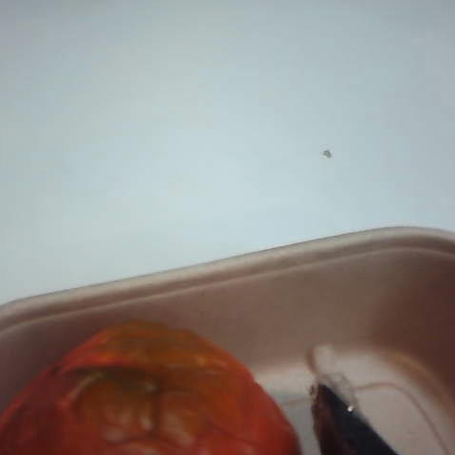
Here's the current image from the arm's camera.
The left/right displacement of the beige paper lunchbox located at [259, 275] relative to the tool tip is 3 cm right.
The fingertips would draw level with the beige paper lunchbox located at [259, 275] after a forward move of 5 cm.
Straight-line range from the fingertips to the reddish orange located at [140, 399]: 2 cm.
